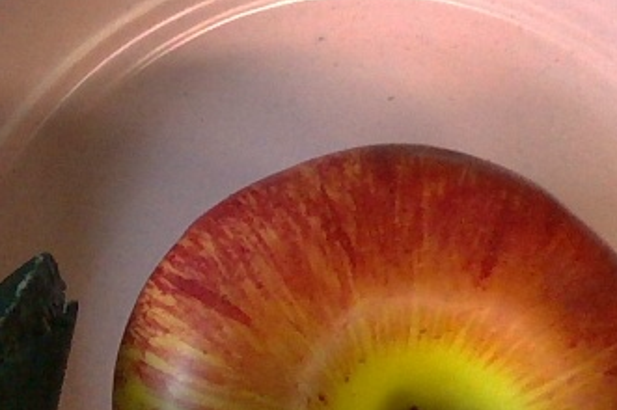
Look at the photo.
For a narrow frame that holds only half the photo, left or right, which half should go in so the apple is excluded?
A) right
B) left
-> B
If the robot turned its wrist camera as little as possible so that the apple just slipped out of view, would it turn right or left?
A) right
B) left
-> B
